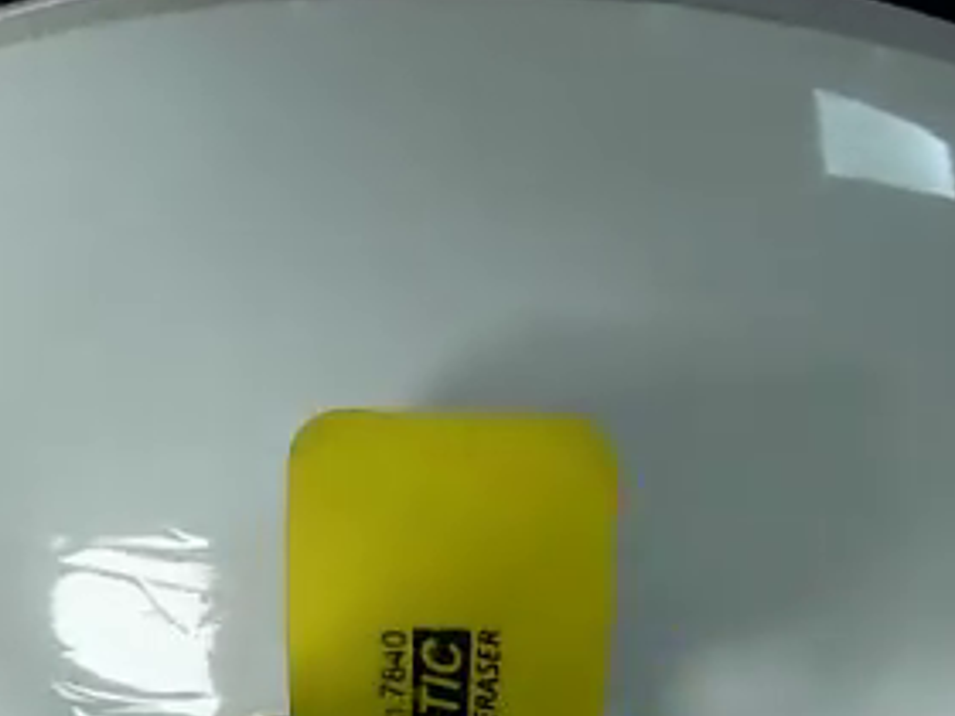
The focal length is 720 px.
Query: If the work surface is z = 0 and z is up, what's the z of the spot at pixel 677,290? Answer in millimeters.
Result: 0 mm
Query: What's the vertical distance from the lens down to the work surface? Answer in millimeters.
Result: 154 mm
